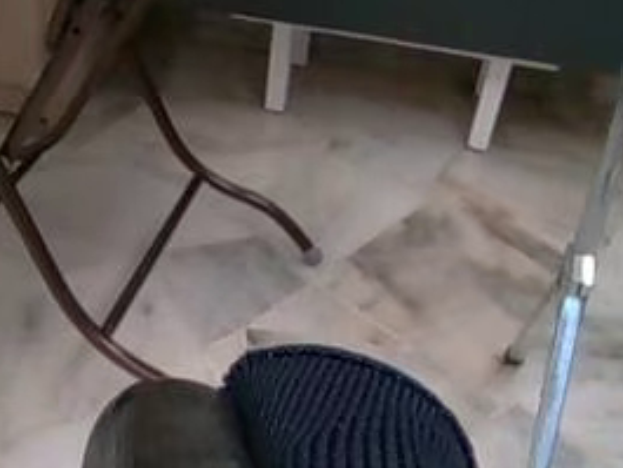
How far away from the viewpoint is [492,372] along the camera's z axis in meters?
1.324

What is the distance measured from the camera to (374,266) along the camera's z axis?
1499 millimetres

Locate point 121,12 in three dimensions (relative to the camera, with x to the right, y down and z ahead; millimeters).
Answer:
(-250, -287, 1263)

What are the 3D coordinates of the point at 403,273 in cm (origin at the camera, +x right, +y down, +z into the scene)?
(13.8, 6.4, 149.1)

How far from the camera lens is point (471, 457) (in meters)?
0.087

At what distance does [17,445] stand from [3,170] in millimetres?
334

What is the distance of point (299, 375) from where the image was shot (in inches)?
3.46

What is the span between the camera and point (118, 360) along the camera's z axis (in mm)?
1056

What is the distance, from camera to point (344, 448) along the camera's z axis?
0.075 metres

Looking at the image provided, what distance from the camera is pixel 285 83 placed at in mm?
1847

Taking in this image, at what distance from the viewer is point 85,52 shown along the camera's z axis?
1.305 m

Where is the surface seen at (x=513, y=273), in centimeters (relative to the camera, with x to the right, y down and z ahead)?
(31.0, 6.6, 153.0)

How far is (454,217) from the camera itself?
5.413 feet
